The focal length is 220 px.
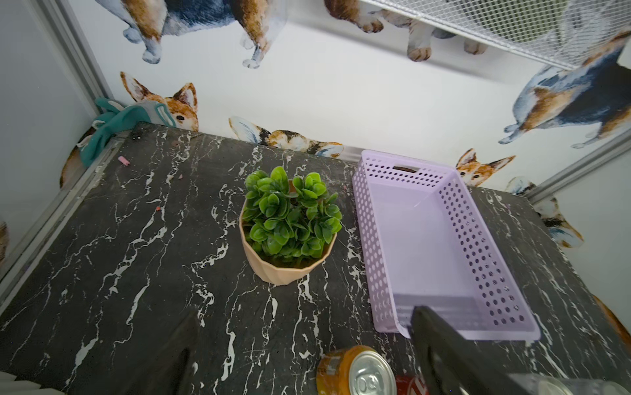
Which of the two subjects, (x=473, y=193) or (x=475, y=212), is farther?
(x=473, y=193)

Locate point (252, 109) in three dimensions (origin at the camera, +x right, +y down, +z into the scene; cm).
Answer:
(-12.7, -17.8, 50.2)

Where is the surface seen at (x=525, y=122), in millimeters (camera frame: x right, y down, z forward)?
(511, -154, 518)

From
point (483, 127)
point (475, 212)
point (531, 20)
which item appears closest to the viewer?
point (531, 20)

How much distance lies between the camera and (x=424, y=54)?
0.411 m

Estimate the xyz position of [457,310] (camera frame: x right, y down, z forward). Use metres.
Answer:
(0.286, 0.211, 0.422)

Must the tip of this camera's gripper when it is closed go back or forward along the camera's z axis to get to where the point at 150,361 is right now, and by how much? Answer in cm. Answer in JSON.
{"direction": "back", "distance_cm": 2.8}

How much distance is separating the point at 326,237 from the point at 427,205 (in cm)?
38.8

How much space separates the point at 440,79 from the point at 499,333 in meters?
0.427

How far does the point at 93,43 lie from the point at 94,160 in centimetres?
20.1

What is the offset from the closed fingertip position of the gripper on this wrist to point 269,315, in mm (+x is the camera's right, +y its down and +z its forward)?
(-61, 129, 251)

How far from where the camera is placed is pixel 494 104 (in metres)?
0.482

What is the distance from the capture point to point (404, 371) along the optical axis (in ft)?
0.225

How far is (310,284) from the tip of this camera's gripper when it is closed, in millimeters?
308

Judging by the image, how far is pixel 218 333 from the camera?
0.319 metres

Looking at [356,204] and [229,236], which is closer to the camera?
[229,236]

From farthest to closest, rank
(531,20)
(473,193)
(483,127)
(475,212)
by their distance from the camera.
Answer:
(473,193)
(483,127)
(475,212)
(531,20)

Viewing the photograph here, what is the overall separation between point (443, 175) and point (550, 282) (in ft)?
1.102

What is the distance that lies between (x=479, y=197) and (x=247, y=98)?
0.675 metres

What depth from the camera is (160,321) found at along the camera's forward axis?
311 mm

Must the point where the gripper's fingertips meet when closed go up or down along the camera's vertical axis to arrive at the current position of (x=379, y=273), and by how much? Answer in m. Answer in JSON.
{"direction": "down", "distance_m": 0.074}

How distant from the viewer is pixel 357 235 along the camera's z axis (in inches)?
18.39

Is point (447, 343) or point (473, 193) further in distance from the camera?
point (473, 193)

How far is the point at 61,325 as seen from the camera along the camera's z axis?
0.285m

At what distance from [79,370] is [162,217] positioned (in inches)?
8.06

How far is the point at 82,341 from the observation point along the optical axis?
281 mm

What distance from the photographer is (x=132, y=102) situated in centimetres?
48.9
